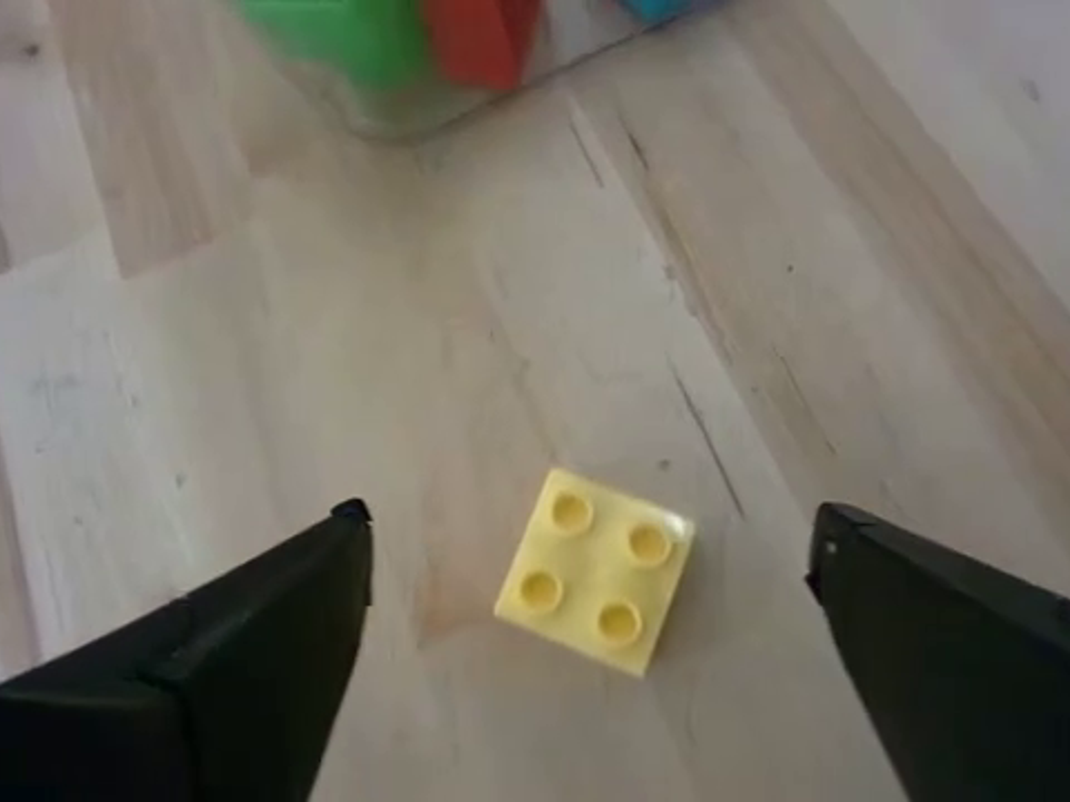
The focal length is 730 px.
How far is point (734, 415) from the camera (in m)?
0.162
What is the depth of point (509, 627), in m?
0.158
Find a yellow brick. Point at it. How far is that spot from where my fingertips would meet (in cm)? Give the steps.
Where the fingertips would meet: pixel (599, 534), depth ~ 11.0 cm
Yellow brick: pixel (598, 566), depth ~ 13.7 cm
Ahead = object depth - fingertip depth = 13.7 - 11.0 = 2.7 cm
Right of the fingertips ~ 0.2 cm
Down from the fingertips ~ 1.1 cm
Straight-line distance = sqrt(ahead**2 + right**2 + down**2) = sqrt(2.7**2 + 0.2**2 + 1.1**2) = 2.9 cm
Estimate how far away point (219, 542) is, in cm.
17.2
